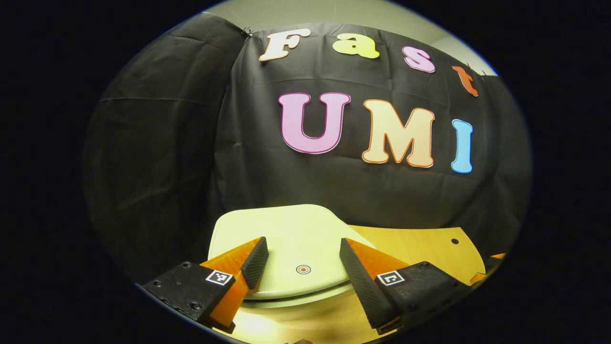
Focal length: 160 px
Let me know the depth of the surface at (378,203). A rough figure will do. About 61 cm.
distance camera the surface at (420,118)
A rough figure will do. About 46 cm.
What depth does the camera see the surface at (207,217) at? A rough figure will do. About 71 cm.
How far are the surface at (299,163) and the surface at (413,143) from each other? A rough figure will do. About 51 cm.
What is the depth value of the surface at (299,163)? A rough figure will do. About 65 cm.
